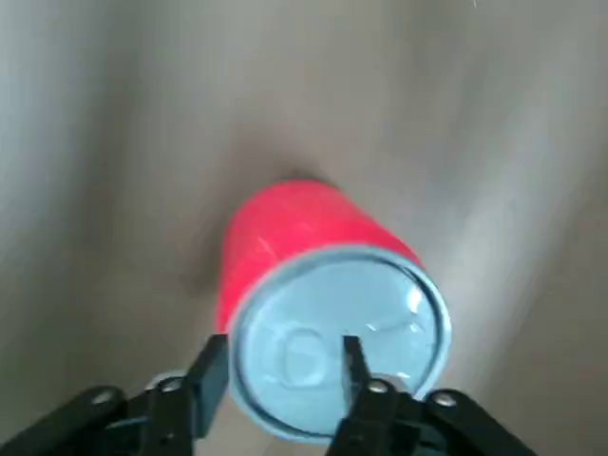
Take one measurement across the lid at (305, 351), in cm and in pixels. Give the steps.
Physical span: about 16.7 cm
Endpoints: (231, 386), (437, 291)
Span in the image = sqrt((437 - 231)^2 + (386 - 291)^2) = 227 px
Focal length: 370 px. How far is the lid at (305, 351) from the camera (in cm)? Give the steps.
Distance from the camera = focal length * physical span / span in the image = 370 * 16.7 / 227 = 27.2 cm
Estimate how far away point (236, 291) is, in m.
0.277
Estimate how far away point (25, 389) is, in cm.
46.0
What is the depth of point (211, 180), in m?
0.425
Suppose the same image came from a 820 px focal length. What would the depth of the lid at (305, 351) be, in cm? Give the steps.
Distance from the camera = focal length * physical span / span in the image = 820 * 16.7 / 227 = 60.3 cm
